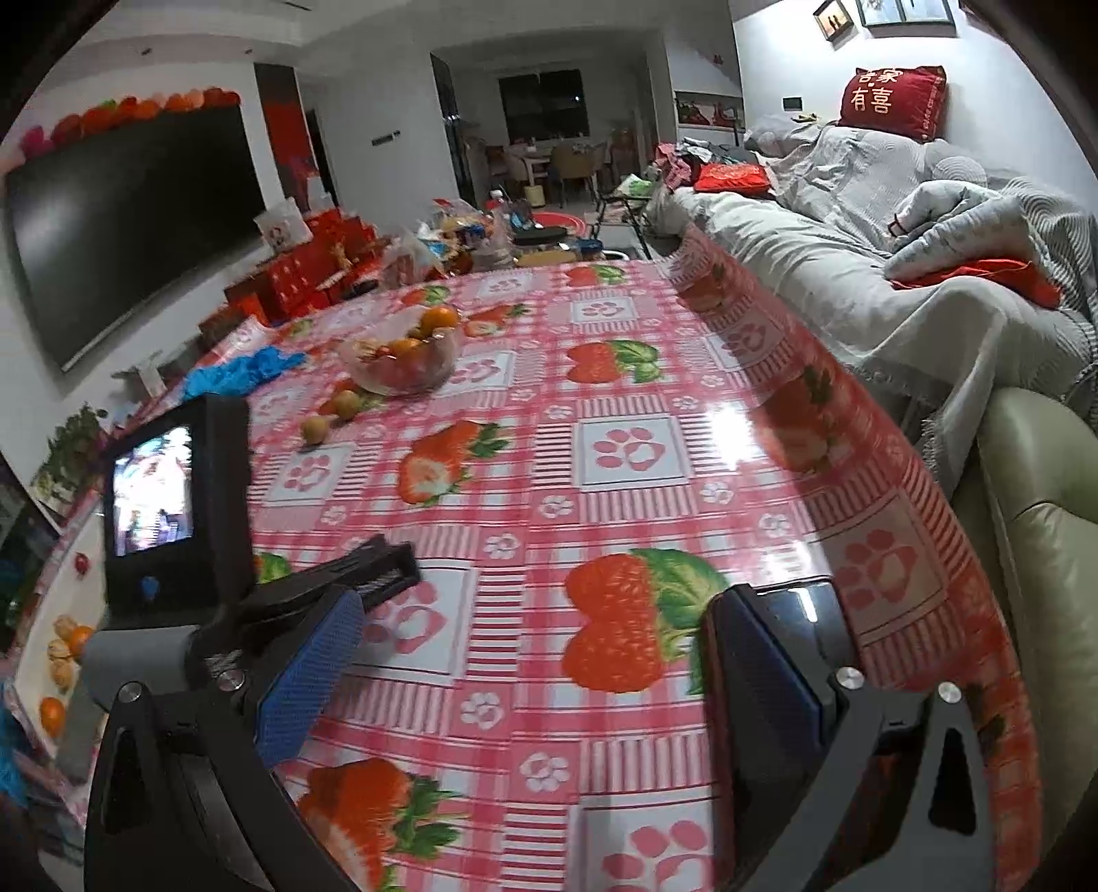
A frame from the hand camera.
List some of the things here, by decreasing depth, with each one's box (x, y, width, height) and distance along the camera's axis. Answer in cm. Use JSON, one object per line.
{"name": "red cushion", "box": [693, 163, 78, 33], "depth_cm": 161.6}
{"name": "plastic bottle", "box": [487, 189, 24, 61], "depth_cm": 78.3}
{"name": "orange fruit", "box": [419, 305, 41, 30], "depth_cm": 38.0}
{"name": "orange fruit", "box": [386, 338, 36, 19], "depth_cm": 37.7}
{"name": "clear fruit bowl", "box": [338, 306, 126, 90], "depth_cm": 35.4}
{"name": "orange fruit", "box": [331, 390, 31, 31], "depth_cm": 35.3}
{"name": "orange fruit", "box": [301, 415, 28, 30], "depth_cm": 33.3}
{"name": "black smartphone", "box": [702, 577, 156, 302], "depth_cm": 7.6}

